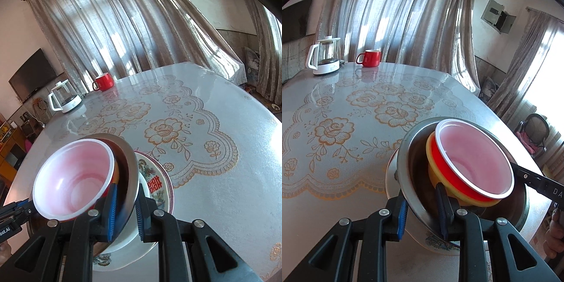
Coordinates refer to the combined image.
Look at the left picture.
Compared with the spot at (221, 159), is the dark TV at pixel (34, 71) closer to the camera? no
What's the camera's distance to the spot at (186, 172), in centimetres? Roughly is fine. 21 cm
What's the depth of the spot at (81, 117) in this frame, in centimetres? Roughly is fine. 53 cm
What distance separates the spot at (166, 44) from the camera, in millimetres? 1335 mm
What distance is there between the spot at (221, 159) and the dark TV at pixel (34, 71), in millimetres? 2525 mm
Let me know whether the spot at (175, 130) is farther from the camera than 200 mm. yes
